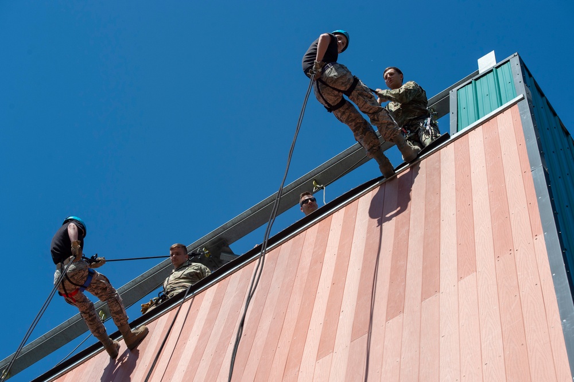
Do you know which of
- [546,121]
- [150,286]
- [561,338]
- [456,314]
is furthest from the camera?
[150,286]

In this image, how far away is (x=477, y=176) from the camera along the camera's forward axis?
560cm

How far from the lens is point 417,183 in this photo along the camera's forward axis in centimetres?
627

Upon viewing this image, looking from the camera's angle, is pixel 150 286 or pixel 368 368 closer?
pixel 368 368

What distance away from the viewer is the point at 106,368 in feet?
24.3

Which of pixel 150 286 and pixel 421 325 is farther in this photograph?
pixel 150 286

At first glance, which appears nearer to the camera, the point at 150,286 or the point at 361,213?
the point at 361,213

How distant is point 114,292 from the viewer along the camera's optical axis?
7.61 metres

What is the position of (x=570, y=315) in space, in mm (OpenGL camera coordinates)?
(1614, -708, -3777)

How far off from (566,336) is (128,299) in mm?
9558

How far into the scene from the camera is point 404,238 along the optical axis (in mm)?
5582

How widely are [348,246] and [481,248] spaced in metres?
1.59

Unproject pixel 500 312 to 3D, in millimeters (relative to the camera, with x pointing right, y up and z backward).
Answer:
(1344, -769, -4180)

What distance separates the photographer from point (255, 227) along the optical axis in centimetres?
1134

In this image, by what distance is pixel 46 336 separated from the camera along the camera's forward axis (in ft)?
39.4

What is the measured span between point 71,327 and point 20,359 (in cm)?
118

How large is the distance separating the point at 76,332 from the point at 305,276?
280 inches

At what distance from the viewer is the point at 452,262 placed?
4887 millimetres

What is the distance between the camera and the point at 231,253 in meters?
11.4

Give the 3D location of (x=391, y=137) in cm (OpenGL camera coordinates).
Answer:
(107, 55, -678)

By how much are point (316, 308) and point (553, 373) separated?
237 cm

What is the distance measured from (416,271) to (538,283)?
1.10m

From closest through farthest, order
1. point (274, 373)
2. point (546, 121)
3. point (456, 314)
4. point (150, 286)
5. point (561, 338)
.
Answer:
1. point (561, 338)
2. point (456, 314)
3. point (274, 373)
4. point (546, 121)
5. point (150, 286)
